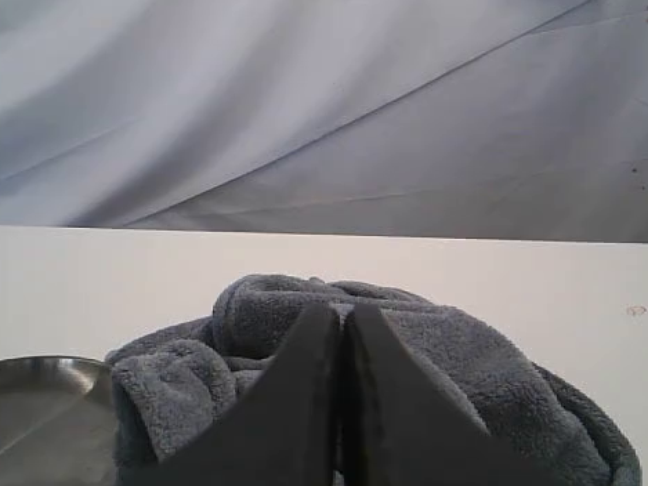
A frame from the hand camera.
[request] Need depth of the spot at pixel column 354, row 460 from the camera.
[A] 62mm
[B] 97mm
[reply] [B]
[request] How far is the spot at pixel column 362, row 129 from where the picture was taken?
[A] 1239mm
[B] 607mm
[reply] [A]
[request] For this image, determine the depth of the spot at pixel column 413, row 138.
[A] 4510mm
[B] 640mm
[C] 2352mm
[D] 1227mm
[reply] [D]
[request] is the camera less than 2600mm away from the spot at pixel column 47, row 119
[A] Yes
[B] No
[reply] [A]
[request] Give me the depth of the spot at pixel column 582, row 65.
[A] 1130mm
[B] 533mm
[C] 118mm
[D] 251mm
[reply] [A]
[request] How far is the spot at pixel column 93, row 390 from me, looking through this camera?
[A] 300mm
[B] 171mm
[C] 528mm
[reply] [C]
[request] From where this photo was taken, how far away is the spot at pixel column 585, row 297?
[A] 584mm
[B] 874mm
[C] 1953mm
[D] 1306mm
[reply] [A]
[request] Could you tell me how far apart the spot at pixel column 582, row 65 and the spot at pixel column 47, row 119 really are?
[A] 1872mm
[B] 1028mm
[reply] [B]
